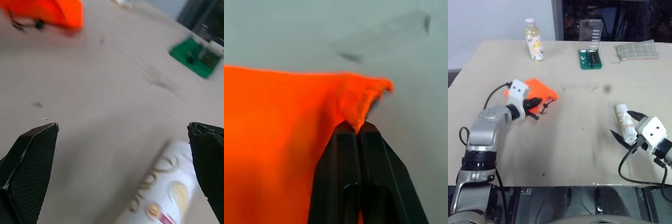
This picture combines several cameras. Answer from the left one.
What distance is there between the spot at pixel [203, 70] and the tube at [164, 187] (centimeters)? around 31.3cm
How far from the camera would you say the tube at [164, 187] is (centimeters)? around 17.0cm
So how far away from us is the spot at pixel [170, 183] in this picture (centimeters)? around 17.4cm
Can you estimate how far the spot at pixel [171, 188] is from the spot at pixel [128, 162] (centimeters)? around 4.7cm
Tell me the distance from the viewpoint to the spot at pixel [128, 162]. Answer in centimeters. around 19.3cm
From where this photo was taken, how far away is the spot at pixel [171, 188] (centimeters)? around 17.0cm
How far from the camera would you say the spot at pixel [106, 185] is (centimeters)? around 16.7cm
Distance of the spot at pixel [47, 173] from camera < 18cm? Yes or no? yes
